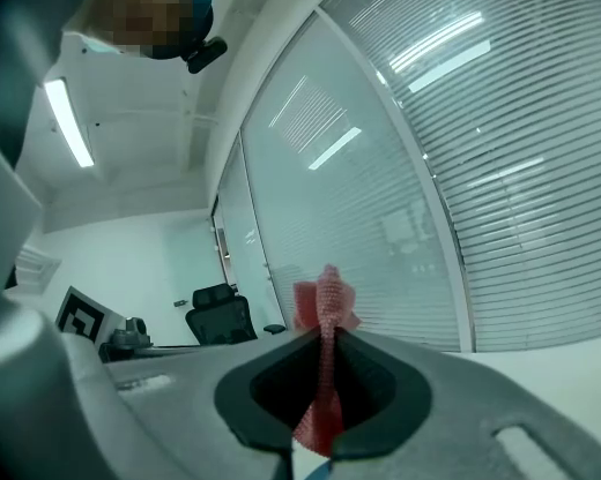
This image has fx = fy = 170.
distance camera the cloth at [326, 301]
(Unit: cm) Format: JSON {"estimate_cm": 10.8}
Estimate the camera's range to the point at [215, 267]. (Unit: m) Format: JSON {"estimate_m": 2.983}
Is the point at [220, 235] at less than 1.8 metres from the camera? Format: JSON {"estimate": false}
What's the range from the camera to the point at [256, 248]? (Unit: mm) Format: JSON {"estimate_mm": 1447}
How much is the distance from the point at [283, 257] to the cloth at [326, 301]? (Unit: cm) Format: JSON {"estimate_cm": 97.6}
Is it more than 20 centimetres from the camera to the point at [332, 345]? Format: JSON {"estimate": false}
